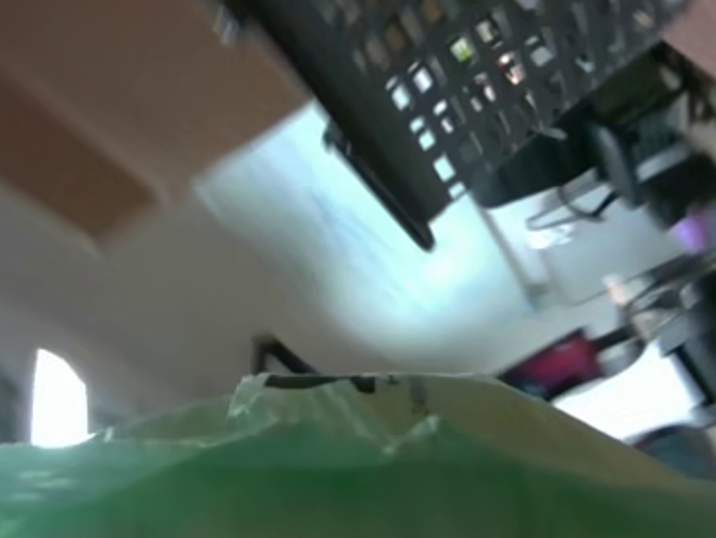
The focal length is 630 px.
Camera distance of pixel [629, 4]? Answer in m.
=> ~0.388 metres
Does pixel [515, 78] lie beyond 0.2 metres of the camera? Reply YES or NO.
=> YES
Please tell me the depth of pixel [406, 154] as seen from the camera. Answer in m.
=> ~0.396 metres
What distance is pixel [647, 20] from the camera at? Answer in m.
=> ~0.403 metres
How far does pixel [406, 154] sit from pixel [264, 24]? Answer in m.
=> ~0.129 metres
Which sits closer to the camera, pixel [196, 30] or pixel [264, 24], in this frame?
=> pixel [264, 24]
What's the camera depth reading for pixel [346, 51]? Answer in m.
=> ~0.332 metres
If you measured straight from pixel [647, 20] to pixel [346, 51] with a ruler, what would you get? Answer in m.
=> ~0.210 metres
